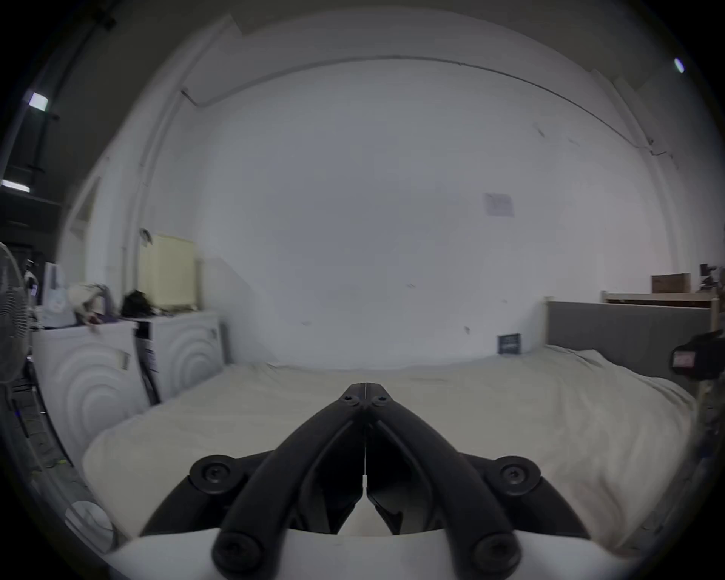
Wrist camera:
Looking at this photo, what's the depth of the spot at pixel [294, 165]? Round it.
The spot at pixel [294, 165] has a depth from the camera of 4 feet.
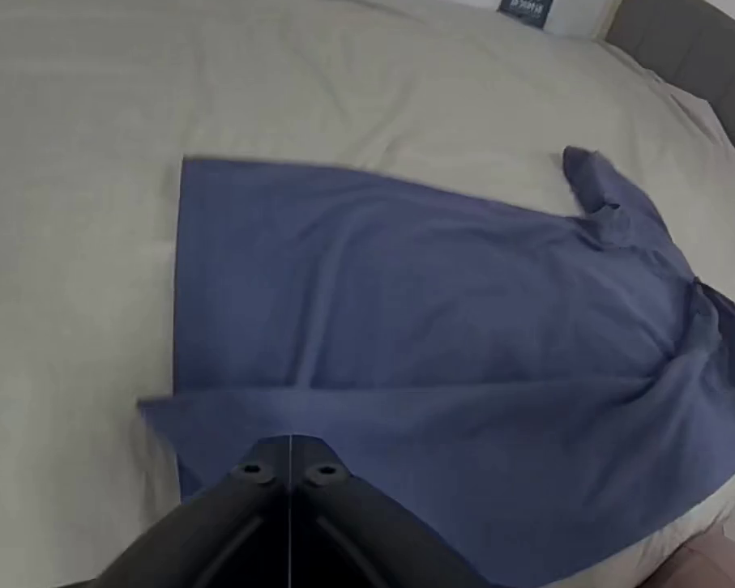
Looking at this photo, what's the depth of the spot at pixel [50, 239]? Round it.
The spot at pixel [50, 239] has a depth from the camera of 1 foot.
